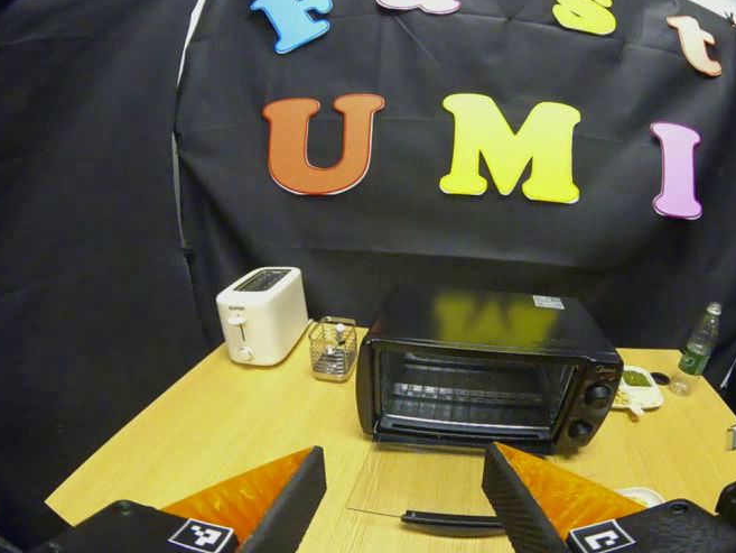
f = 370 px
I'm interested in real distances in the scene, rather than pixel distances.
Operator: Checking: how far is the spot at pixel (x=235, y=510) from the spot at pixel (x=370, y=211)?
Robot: My estimate is 785 mm.
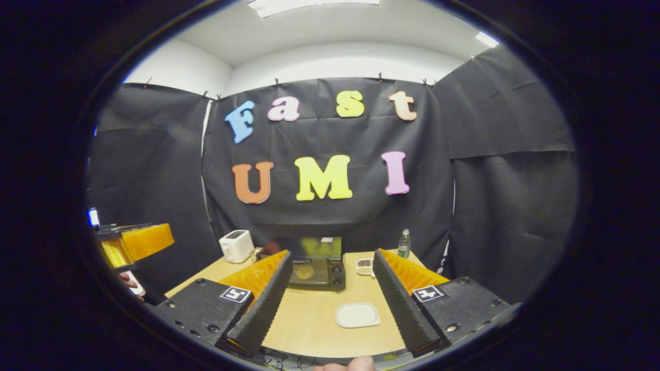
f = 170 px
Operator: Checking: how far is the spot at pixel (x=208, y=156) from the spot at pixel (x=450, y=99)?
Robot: My estimate is 1811 mm.
